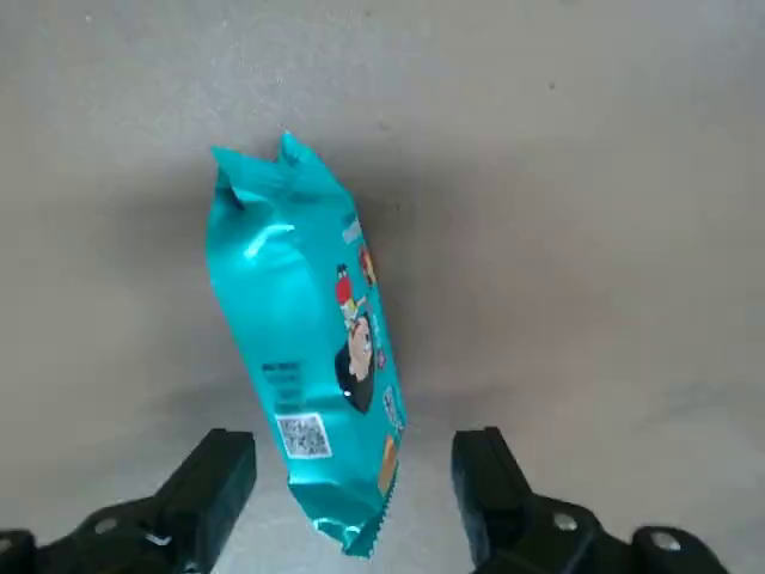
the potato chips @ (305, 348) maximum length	4.8 inches
